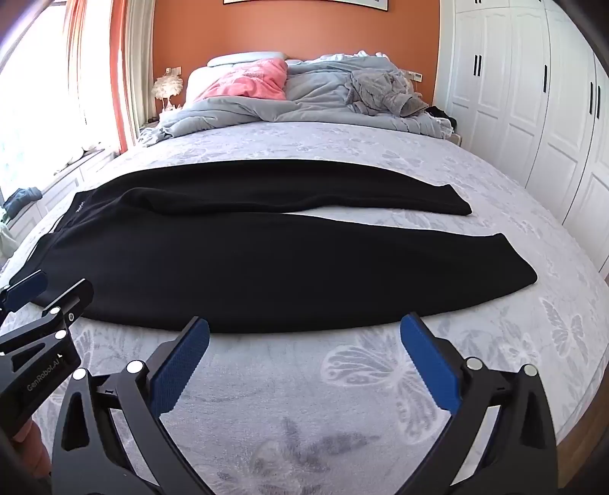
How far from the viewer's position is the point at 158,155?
1.994ft

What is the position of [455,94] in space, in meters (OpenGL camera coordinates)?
(1.430, 1.433, -1.483)

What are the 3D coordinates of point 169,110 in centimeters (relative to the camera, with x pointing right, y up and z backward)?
(-110.6, 113.7, -146.9)

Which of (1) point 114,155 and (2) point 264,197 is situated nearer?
(2) point 264,197

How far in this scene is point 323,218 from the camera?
1.014 feet

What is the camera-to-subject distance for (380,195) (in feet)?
1.23

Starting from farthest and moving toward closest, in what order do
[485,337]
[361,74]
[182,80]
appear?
[182,80], [361,74], [485,337]

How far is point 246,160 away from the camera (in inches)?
16.48

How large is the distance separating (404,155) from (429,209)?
0.38m

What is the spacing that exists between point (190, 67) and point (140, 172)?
6.257ft

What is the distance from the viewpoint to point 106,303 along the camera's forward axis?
17.8 centimetres

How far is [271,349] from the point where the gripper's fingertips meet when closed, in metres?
0.07

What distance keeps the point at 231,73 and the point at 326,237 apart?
1399 millimetres

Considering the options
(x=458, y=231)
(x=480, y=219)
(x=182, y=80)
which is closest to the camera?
(x=458, y=231)

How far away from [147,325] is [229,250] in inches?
4.87

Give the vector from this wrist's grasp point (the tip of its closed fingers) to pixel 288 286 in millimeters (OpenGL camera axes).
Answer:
(-15, 0, -92)

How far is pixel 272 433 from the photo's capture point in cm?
12.3

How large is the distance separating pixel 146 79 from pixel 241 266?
235.8 cm

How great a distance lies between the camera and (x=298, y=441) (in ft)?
0.39

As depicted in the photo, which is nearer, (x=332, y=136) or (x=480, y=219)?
(x=480, y=219)

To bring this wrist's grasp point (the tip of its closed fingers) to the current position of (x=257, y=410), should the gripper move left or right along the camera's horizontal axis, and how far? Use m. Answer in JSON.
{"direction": "left", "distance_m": 0.034}

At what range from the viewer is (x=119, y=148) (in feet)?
4.27

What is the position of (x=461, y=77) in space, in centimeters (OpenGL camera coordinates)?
(142.3, 152.9, -130.9)

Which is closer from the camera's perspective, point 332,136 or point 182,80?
point 332,136

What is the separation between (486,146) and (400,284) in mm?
1917

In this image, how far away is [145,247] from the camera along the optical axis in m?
0.24

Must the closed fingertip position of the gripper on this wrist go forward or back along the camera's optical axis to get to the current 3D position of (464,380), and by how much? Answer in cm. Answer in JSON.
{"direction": "back", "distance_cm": 7.1}
